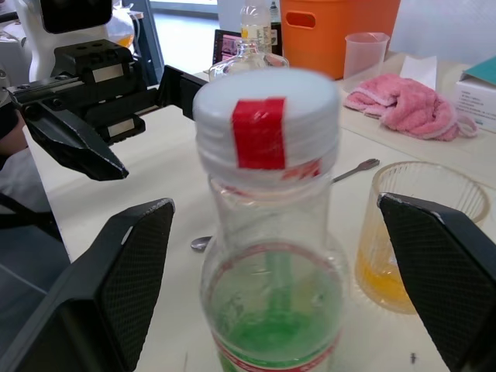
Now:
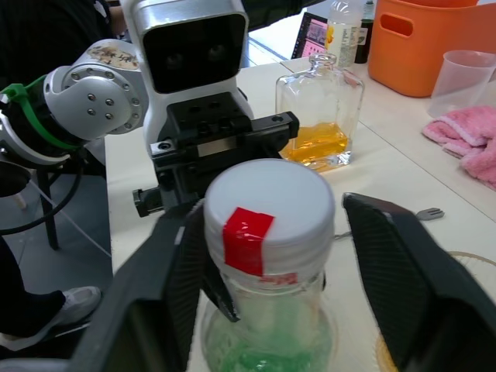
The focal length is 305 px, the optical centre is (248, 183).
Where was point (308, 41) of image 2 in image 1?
[224, 55]
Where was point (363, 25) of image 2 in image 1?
[272, 27]
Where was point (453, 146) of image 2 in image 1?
[372, 110]
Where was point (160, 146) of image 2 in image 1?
moved
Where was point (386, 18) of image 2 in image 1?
[290, 15]
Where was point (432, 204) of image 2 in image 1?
[368, 156]
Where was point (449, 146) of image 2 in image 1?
[368, 110]
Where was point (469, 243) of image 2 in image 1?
[405, 178]
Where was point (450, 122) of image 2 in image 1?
[364, 92]
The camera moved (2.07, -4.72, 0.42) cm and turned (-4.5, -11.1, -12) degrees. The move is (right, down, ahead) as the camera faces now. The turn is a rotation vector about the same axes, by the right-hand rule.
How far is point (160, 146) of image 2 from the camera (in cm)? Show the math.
Match in image 1: it moved, so can't triangulate
Depth by eye ≈ 14.2 cm
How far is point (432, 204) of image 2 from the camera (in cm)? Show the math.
Match in image 1: (368, 156)
Lens distortion: small
Without the rotation = (368, 156) rotated by (4.5, 11.1, 12) degrees = (450, 163)
Parallax in y = 163 − 204 = -41 px
Pixels from centre = 163 − 183 = -20 px
Depth = (focal length × move down − pixels from centre × move ahead) / parallax = (305 × (-4.72) − (-20) × 0.42) / (-41) = (-1439.6 − (-8.4)) / (-41) = -1431.2 / (-41) = 34.9 cm
